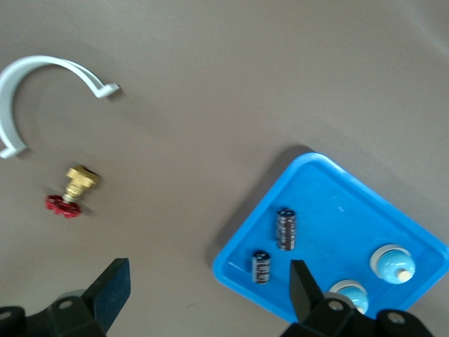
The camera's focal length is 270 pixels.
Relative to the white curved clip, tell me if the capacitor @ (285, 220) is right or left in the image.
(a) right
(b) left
a

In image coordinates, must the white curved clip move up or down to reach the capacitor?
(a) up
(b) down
b

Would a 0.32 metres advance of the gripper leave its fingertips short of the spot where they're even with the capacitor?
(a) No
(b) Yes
a

